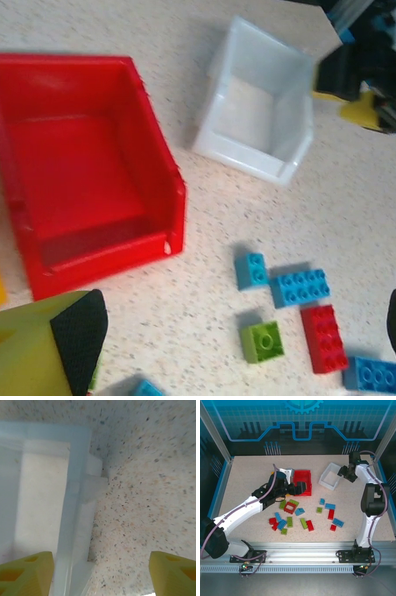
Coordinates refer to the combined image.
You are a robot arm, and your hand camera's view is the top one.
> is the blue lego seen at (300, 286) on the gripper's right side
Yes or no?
yes
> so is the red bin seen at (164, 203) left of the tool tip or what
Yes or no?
yes
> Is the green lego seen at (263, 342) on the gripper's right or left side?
right
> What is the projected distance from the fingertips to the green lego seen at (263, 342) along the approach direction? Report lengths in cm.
15.1 centimetres
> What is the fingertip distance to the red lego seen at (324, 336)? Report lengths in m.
0.297 metres
